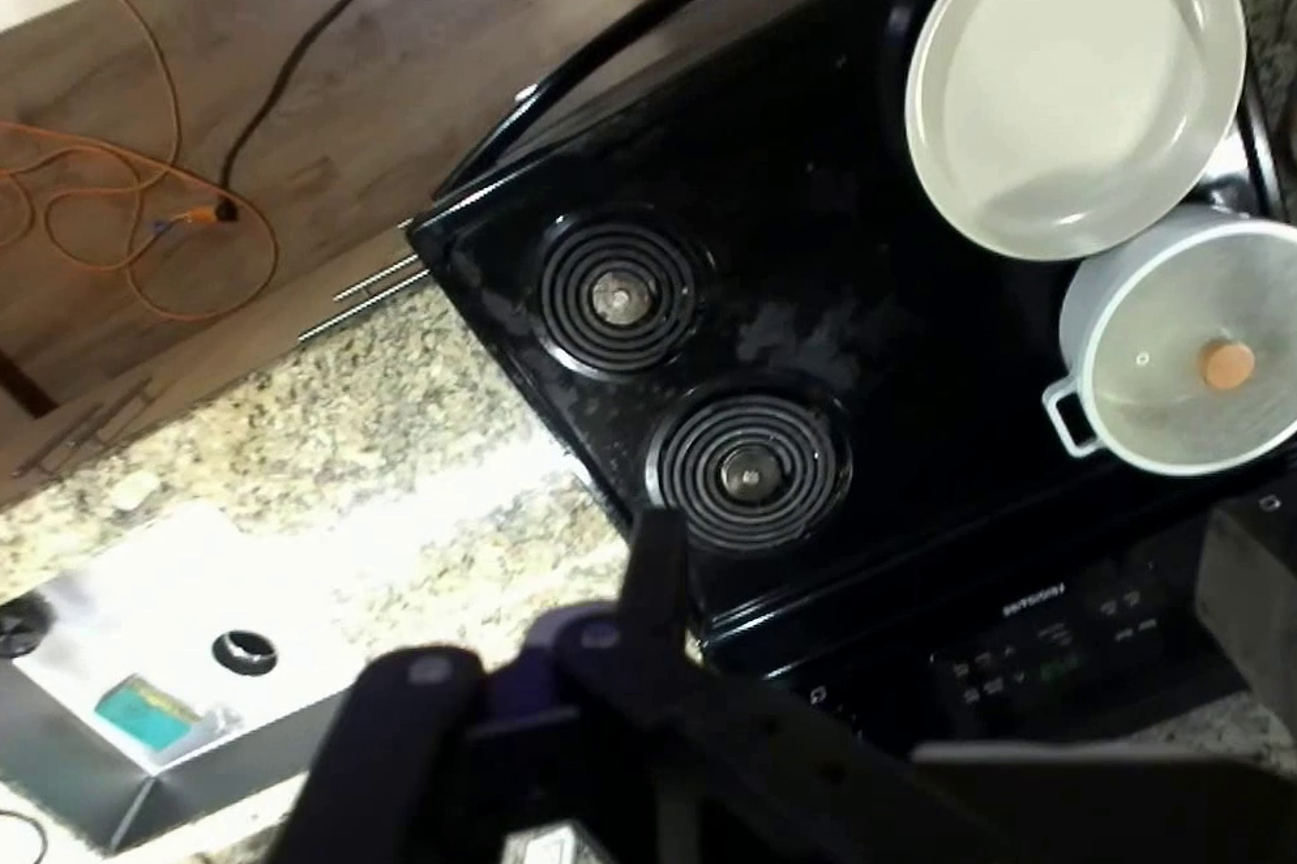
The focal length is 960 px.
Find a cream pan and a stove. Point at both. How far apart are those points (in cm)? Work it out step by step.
Cream pan: at (1070, 97), depth ≈ 89.2 cm
Stove: at (834, 281), depth ≈ 96.3 cm
Offset in the image plane ≈ 26.7 cm
Depth offset = 96.3 - 89.2 = 7.1 cm
Straight-line distance = √(offset in the image plane² + depth offset²) = √(26.7² + 7.1²) = 27.6 cm
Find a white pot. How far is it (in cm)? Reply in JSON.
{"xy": [1218, 346], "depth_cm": 88.2}
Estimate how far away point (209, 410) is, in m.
1.026
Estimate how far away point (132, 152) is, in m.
1.671
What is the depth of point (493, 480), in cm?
109.7
